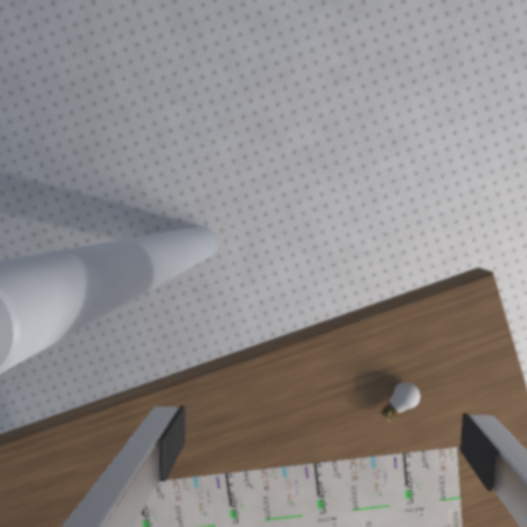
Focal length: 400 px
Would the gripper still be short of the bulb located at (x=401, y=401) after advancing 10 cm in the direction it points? yep
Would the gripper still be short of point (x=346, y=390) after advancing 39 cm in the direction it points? nope
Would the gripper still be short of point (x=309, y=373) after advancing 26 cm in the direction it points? nope
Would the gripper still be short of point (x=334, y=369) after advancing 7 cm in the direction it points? yep
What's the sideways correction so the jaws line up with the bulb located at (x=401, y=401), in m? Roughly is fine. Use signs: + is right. 0.07
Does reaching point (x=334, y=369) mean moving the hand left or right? right
